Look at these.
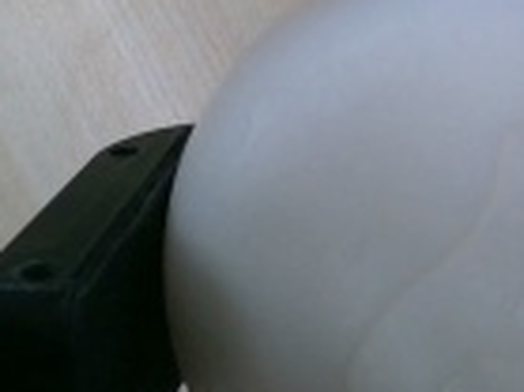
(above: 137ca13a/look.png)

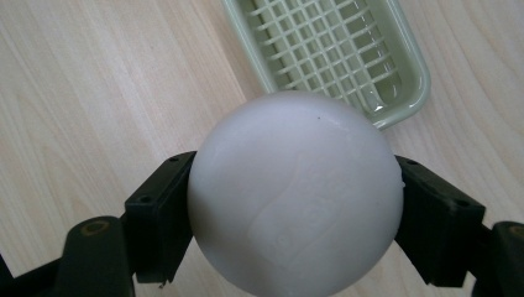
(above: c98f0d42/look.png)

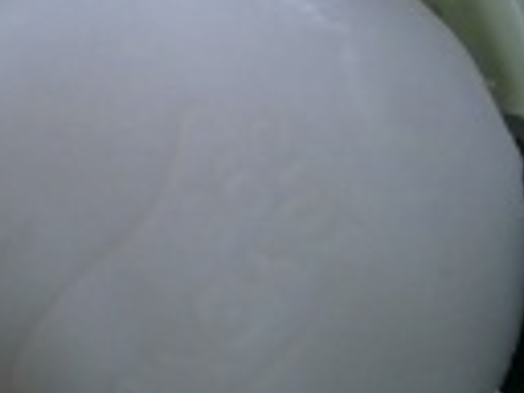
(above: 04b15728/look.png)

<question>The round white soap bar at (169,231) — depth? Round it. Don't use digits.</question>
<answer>Seven centimetres.</answer>
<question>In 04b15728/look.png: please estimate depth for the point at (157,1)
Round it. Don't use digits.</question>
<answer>Seven centimetres.</answer>
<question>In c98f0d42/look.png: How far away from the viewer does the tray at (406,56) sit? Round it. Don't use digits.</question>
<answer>Fifteen centimetres.</answer>
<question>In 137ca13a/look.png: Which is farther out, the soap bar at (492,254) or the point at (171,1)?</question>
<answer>The point at (171,1).</answer>
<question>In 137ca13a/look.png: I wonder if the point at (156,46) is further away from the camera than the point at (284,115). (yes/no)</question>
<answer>Yes.</answer>
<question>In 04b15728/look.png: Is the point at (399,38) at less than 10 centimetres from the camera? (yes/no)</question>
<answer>Yes.</answer>
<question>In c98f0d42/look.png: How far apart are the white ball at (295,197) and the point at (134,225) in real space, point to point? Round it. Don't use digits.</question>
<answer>Four centimetres.</answer>
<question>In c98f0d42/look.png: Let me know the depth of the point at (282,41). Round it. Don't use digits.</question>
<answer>Seventeen centimetres.</answer>
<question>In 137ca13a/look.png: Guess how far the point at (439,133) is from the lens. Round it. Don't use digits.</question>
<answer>Seven centimetres.</answer>
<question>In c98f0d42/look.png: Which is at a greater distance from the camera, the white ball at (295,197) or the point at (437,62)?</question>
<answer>The point at (437,62).</answer>
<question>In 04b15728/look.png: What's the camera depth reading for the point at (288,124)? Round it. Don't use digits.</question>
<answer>Seven centimetres.</answer>
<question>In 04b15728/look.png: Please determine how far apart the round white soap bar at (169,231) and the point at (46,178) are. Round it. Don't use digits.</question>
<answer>One centimetre.</answer>
